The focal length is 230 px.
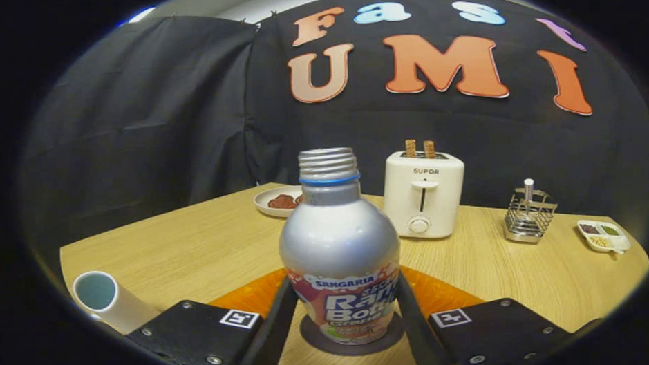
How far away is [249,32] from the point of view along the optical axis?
2.694 ft

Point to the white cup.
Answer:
[99,297]

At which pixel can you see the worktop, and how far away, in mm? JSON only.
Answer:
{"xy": [182, 245], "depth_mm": 351}

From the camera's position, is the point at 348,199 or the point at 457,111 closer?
the point at 348,199

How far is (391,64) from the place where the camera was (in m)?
0.578

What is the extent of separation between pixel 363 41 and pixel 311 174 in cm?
74.1

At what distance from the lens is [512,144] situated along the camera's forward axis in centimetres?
44.5

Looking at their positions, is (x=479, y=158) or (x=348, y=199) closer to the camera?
(x=348, y=199)

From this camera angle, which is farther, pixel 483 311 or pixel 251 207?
pixel 251 207

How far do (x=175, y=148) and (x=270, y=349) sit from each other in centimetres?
86.3

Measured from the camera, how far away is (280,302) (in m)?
0.095

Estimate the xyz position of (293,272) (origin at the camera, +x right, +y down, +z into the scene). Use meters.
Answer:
(-0.016, 0.050, 0.102)

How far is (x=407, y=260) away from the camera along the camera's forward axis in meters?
0.303

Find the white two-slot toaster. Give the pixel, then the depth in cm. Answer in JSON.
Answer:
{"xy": [423, 193], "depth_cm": 31.1}

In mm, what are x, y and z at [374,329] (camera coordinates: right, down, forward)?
(30, 109, 115)

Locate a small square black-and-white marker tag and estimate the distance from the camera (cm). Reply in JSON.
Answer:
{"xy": [238, 319], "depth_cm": 7.0}

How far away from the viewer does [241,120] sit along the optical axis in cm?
88.1

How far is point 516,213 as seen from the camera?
303mm

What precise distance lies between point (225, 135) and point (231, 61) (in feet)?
1.289

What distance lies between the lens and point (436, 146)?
1.889 ft

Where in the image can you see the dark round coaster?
[315, 341]

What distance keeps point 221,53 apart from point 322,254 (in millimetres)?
1061

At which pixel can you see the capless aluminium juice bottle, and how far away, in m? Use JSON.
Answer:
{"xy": [339, 245], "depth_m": 0.091}
